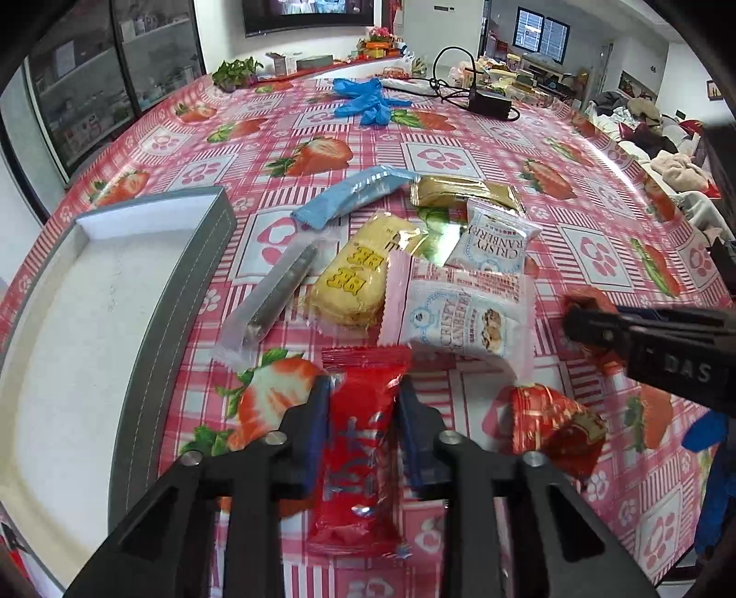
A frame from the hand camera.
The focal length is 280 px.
Is the distance from the camera to the surface at <289, 470> smaller than the distance from the camera to the surface at <427, 524>? Reply YES or NO.
YES

Distance from camera: which is greater, the surface at <489, 358> or the surface at <422, 237>?
the surface at <422, 237>

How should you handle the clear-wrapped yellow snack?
Grip it gently to avoid crushing it.

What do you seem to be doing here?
I seem to be picking up wrapped snacks from the table, perhaps to put them in the open tray.

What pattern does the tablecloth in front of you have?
It has strawberries and paw prints on a pink and white checked background.

Please tell me the depth of the red packet located at <359, 460> as seen from the camera. No need to be exact.
approx. 95 mm

